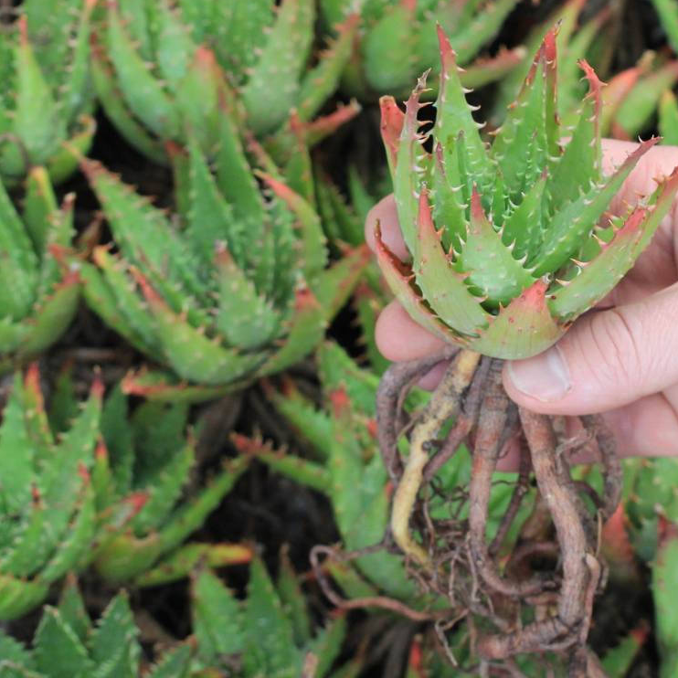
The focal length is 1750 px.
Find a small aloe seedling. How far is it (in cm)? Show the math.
Position in the image: (507, 307)
Edges: (498, 657), (546, 35)
Apparent size = √((546 - 498)² + (657 - 35)²) = 624 px
Physical size ≈ 17.6 cm
Depth = focal length · physical size / apparent size = 1750 · 17.6 / 624 = 49.4 cm
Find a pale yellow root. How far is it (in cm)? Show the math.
Position in the image: (419, 449)
Edges: (399, 547), (461, 350)
Apparent size = √((461 - 399)² + (547 - 350)²) = 207 px
Physical size ≈ 6.3 cm
Depth = focal length · physical size / apparent size = 1750 · 6.3 / 207 = 53.3 cm
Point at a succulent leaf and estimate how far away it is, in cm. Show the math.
Position in the image: (489, 200)
Edges: (498, 354), (547, 33)
Apparent size = √((547 - 498)² + (354 - 33)²) = 325 px
Physical size ≈ 9.0 cm
Depth = focal length · physical size / apparent size = 1750 · 9.0 / 325 = 48.5 cm
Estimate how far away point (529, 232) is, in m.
0.495
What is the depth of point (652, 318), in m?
0.496
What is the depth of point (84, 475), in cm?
59.8
